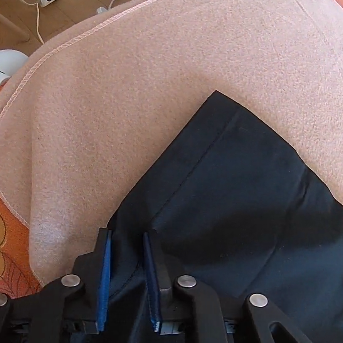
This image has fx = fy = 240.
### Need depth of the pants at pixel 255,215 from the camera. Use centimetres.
13.3 centimetres from the camera.

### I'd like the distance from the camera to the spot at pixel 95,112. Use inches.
Close to 5.2 inches.

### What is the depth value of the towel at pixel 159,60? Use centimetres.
Somewhere near 14.6 centimetres.

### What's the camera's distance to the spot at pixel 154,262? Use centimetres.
Somewhere near 8.9 centimetres.

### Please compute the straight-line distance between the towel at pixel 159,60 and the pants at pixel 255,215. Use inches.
Straight line: 4.5 inches.

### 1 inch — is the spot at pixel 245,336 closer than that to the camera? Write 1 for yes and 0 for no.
0

